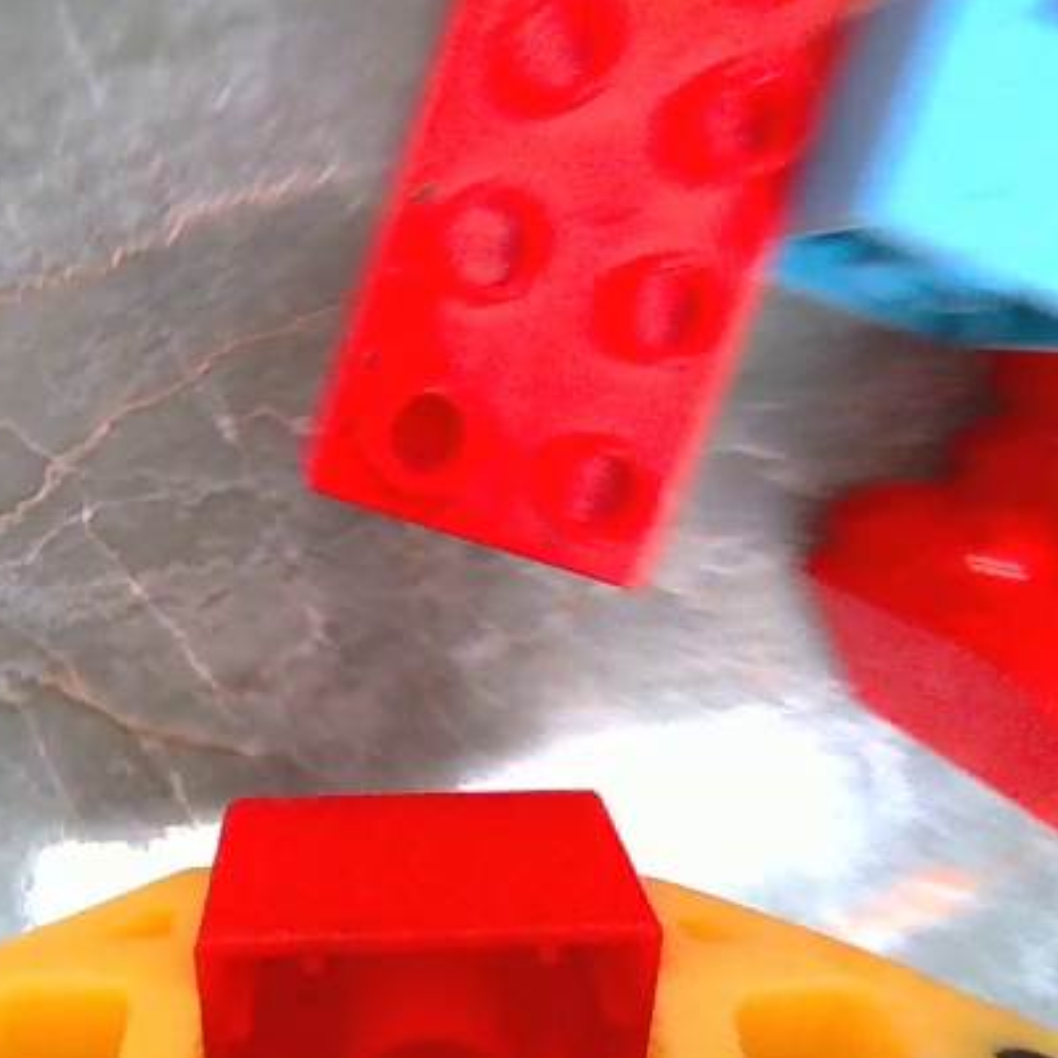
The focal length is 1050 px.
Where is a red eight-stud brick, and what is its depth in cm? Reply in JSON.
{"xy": [600, 255], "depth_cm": 8.6}
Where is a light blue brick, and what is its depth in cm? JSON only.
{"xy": [1046, 147], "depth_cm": 7.8}
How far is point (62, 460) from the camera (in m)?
0.103
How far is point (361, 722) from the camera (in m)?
0.113
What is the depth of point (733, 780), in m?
0.122
